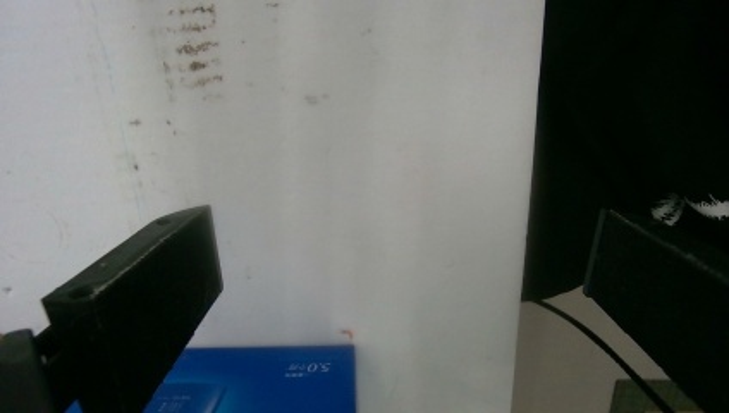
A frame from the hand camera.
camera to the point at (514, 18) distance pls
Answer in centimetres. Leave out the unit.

25.4

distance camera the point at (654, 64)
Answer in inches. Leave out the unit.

10.7

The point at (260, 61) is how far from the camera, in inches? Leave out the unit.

10.0

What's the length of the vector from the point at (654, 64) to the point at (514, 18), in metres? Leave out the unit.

0.114

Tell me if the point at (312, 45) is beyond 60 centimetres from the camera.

no

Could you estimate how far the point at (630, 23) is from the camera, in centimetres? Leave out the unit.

26.2

